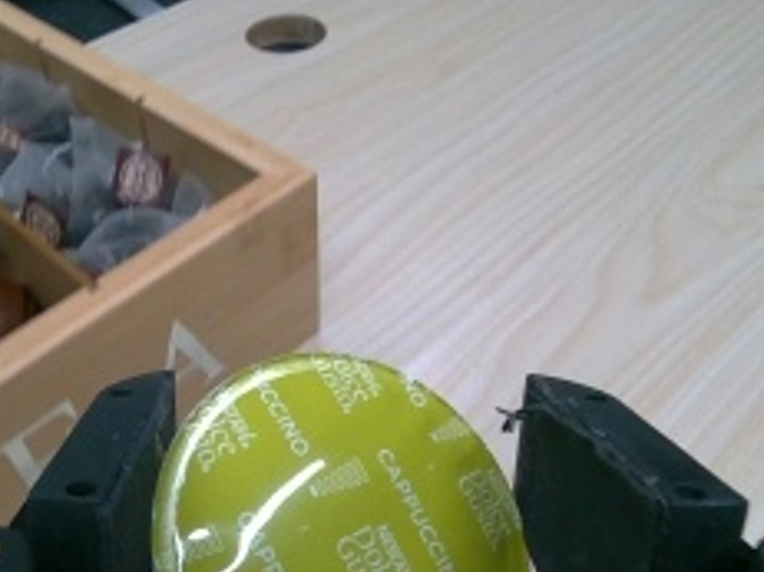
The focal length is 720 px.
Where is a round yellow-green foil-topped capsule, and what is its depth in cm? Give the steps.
Pixel: (342, 567)
Edges: (157, 560), (527, 560)
Apparent size = 527 − 157 = 370 px
Actual size ≈ 4.3 cm
Distance from the camera = focal length × actual size ÷ apparent size = 720 × 4.3 ÷ 370 = 8.4 cm
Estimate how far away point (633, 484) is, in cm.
7.5
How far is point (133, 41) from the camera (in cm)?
44.3
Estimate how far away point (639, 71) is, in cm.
39.6
